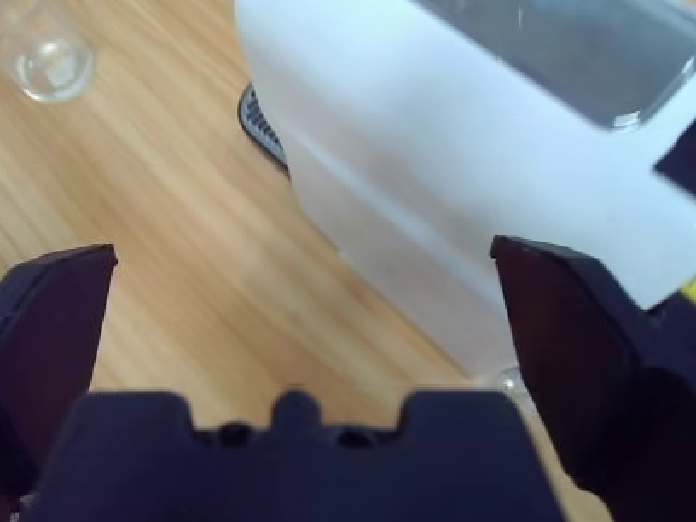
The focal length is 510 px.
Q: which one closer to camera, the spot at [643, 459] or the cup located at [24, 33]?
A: spot at [643, 459]
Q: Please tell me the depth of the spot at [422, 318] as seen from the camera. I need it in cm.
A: 32.8
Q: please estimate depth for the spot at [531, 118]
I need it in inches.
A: 6.3
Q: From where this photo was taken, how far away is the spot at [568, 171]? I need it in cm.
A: 15.9
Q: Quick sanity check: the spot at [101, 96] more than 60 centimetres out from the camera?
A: No
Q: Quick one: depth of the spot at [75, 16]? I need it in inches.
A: 17.2
